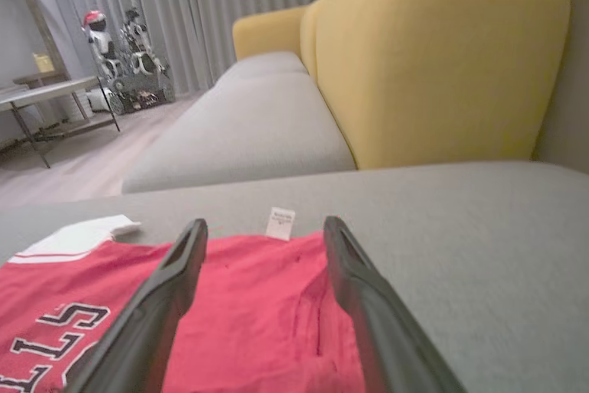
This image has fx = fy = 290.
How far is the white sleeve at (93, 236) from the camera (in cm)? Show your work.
True size: about 17.3 cm
Edge pixels: (8, 261), (140, 223)
Size in pixels = sqrt((140 - 8)^2 + (261 - 223)^2) = 137 px
Distance from the camera = focal length * true size / size in pixels = 290 * 17.3 / 137 = 36.6 cm
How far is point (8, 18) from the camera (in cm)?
259.5
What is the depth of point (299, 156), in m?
0.633
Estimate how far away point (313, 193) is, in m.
0.408
